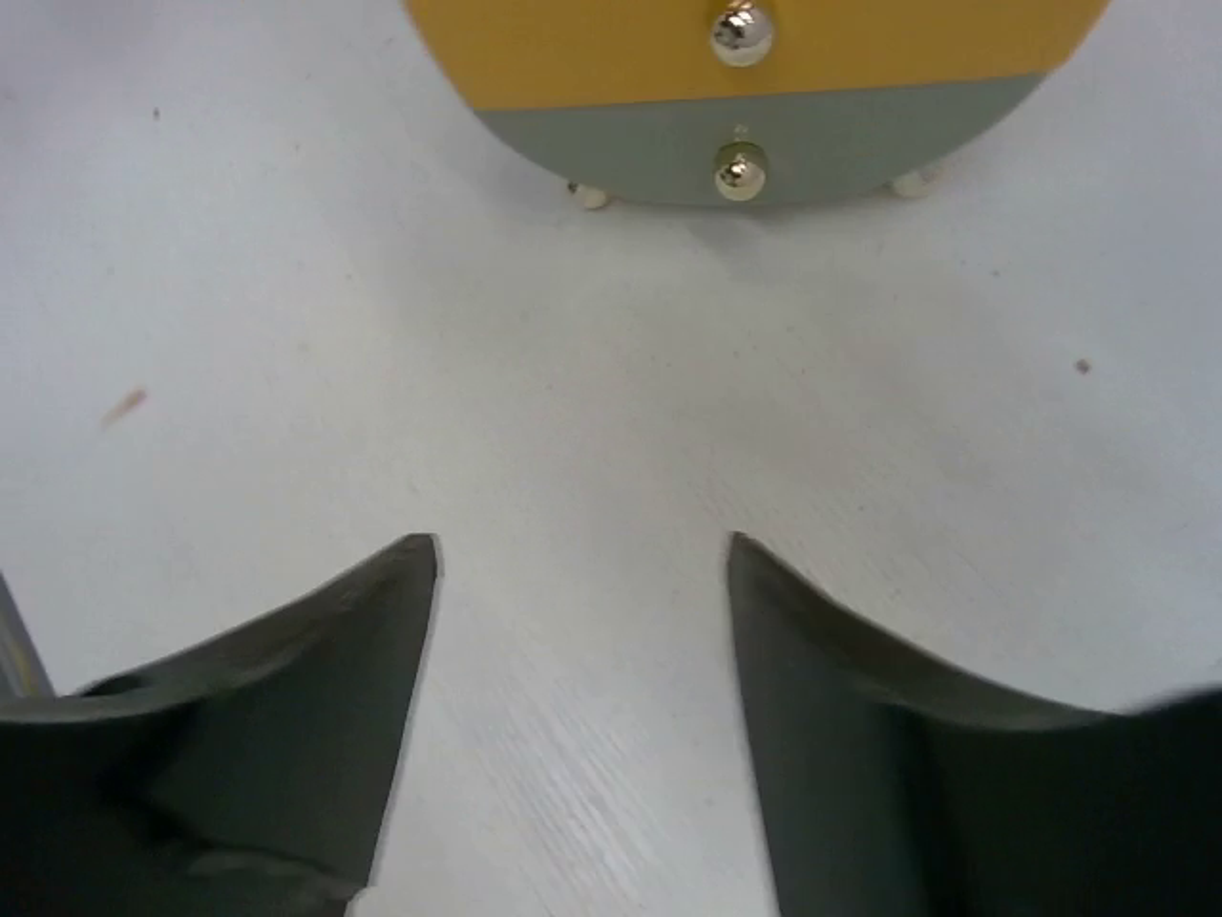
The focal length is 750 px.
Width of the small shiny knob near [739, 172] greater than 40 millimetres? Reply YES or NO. NO
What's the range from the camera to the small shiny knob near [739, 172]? Its depth is about 30.3 centimetres.
